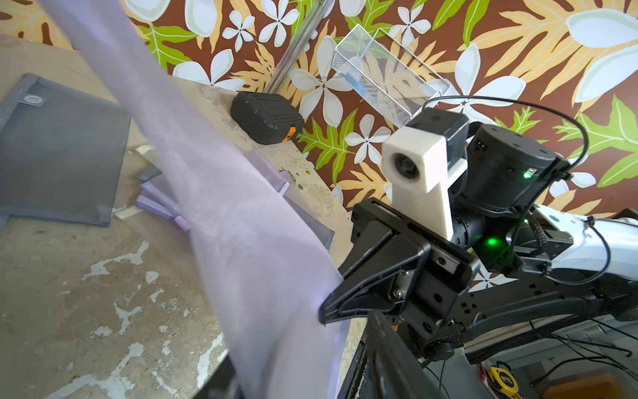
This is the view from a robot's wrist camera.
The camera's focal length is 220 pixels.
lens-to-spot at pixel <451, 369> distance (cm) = 55.9
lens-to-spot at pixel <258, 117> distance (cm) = 58.0
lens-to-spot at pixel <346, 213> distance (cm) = 71.3
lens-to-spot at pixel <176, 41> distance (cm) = 51.6
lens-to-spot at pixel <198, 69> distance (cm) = 60.3
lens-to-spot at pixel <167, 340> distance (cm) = 24.8
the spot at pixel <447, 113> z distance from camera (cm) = 13.9
